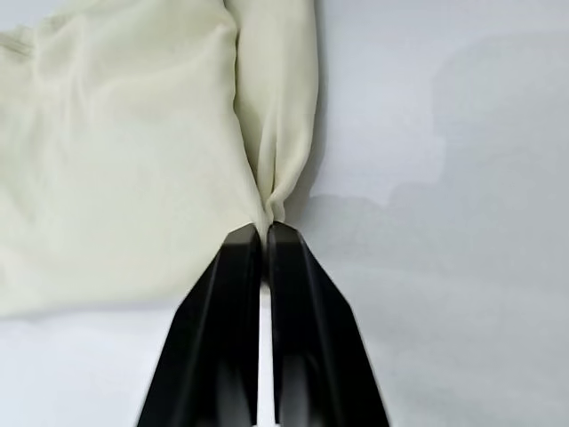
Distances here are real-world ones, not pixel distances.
**Question:** How far is it from the spot at pixel x=404, y=172 over to the spot at pixel x=24, y=146? Reply in plain English.
**Answer:** Close to 26.2cm.

**Question:** What's the depth of the spot at pixel x=404, y=172 in this frame? Reply in plain English.
**Answer:** The spot at pixel x=404, y=172 sits about 9.6cm away.

**Question:** Could you work out the distance between the spot at pixel x=318, y=135 and the spot at pixel x=254, y=172? Reply in plain English.
**Answer:** approx 2.9cm

**Question:** How far back from the lens is the spot at pixel x=380, y=273? Reply in plain English.
**Answer:** Approximately 9.8cm.

**Question:** Roughly how far is the spot at pixel x=65, y=98 from the spot at pixel x=244, y=242 in the actual scene? Reply in plain English.
**Answer:** Looks like 19.0cm.

